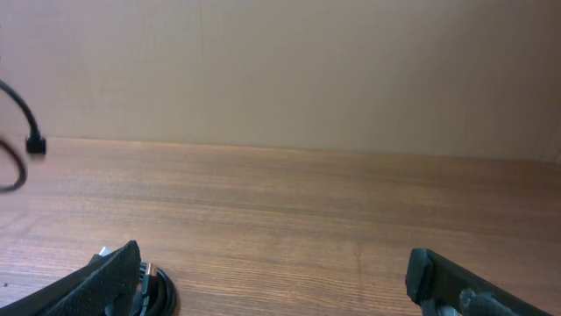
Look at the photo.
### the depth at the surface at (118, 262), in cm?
Close to 8.2cm.

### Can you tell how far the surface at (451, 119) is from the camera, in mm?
Roughly 574mm.

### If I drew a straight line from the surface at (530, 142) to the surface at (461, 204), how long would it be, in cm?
They're about 28.1cm apart.

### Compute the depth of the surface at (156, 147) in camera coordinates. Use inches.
Maybe 25.1in.

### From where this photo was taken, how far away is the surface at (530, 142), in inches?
About 22.6in from the camera.

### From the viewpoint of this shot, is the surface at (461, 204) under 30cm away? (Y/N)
N

